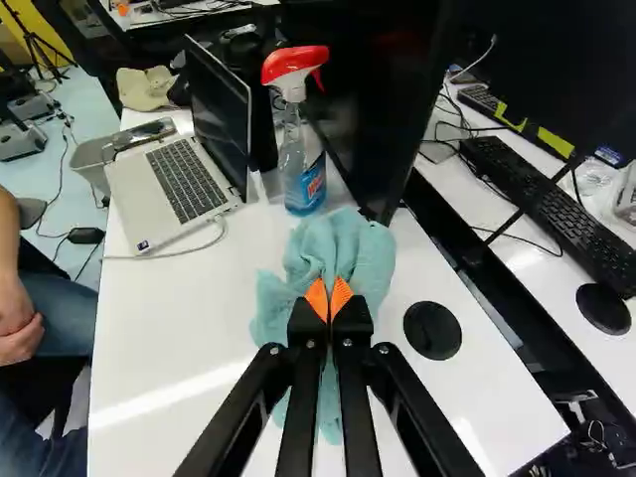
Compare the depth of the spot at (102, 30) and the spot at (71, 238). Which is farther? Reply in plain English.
Of the spot at (102, 30) and the spot at (71, 238), the camera is farther from the spot at (71, 238).
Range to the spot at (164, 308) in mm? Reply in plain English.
The estimated depth of the spot at (164, 308) from the camera is 394 millimeters.
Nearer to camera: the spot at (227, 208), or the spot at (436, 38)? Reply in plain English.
Between the spot at (436, 38) and the spot at (227, 208), the nearer to the camera turns out to be the spot at (436, 38).
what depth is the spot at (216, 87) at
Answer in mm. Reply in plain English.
Looking through the camera, the spot at (216, 87) is about 449 millimeters away.
